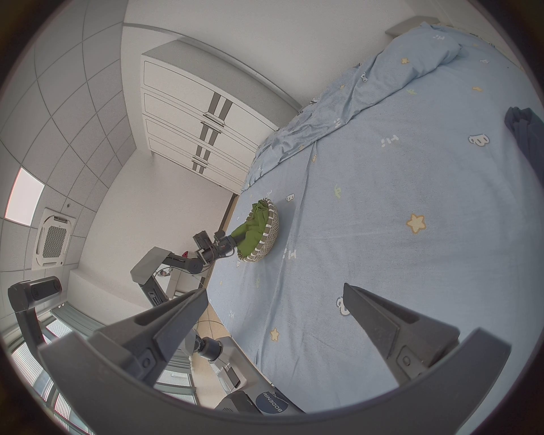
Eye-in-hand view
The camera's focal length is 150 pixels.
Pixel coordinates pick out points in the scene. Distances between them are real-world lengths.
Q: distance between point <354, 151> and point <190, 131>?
1.743 meters.

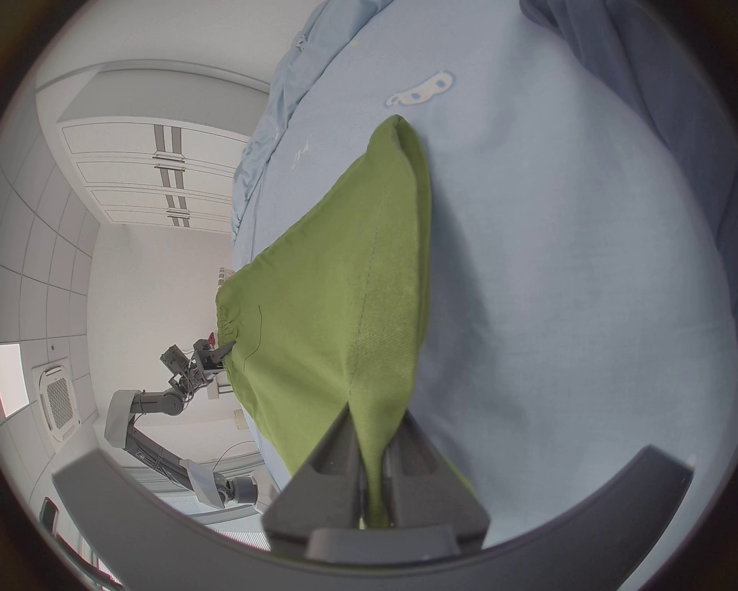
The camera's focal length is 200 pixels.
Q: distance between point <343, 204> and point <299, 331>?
0.115 meters.

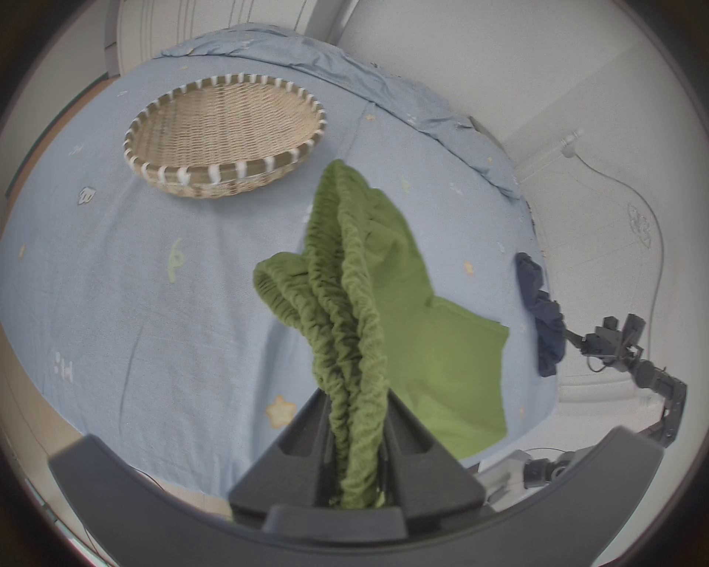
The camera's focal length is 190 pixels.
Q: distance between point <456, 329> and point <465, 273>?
0.137 meters.

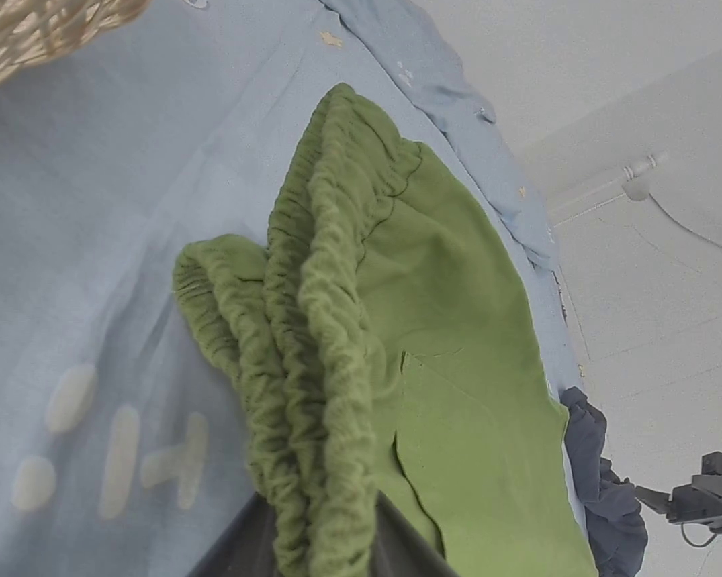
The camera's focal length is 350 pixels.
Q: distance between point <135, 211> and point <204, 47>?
0.121 meters.

